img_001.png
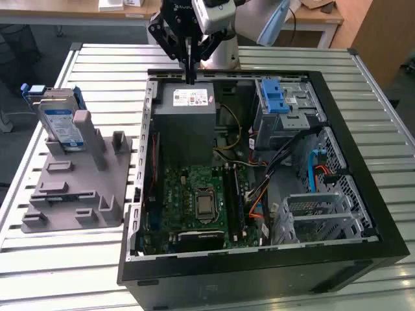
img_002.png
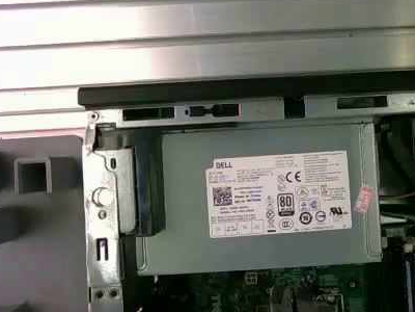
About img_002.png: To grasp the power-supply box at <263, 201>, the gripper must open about 77 millimetres.
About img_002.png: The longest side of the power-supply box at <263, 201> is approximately 115 millimetres.
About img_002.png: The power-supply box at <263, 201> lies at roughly 222 millimetres from the camera.
